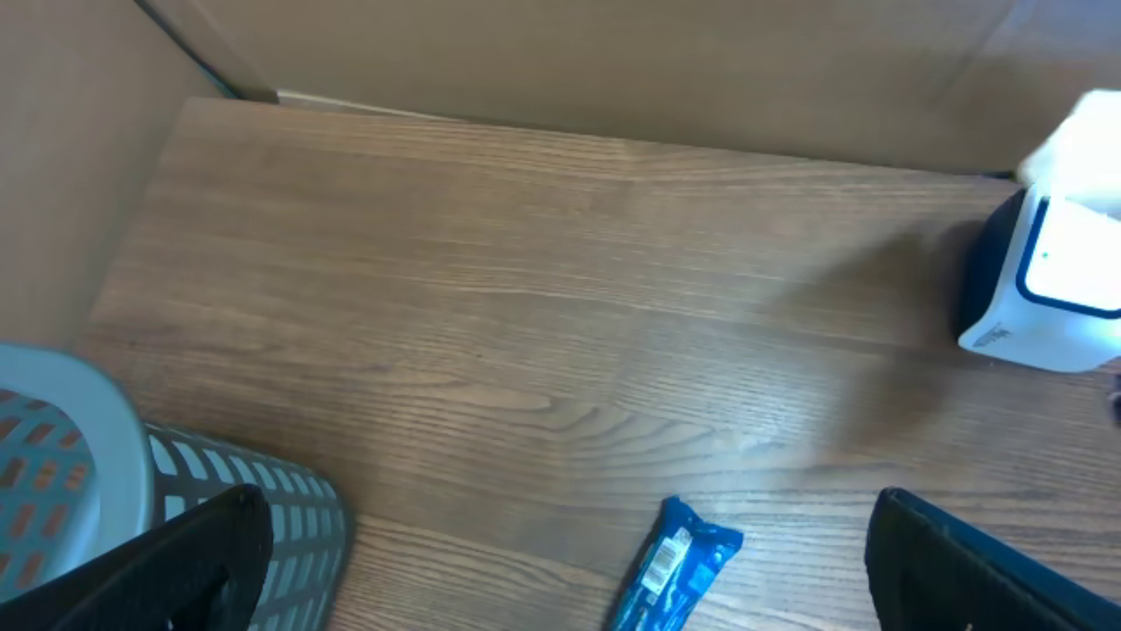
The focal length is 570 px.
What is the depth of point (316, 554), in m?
0.386
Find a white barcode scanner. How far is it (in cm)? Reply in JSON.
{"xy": [1041, 288], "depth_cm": 39.0}
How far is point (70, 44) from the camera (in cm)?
53.6
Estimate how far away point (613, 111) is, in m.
0.534
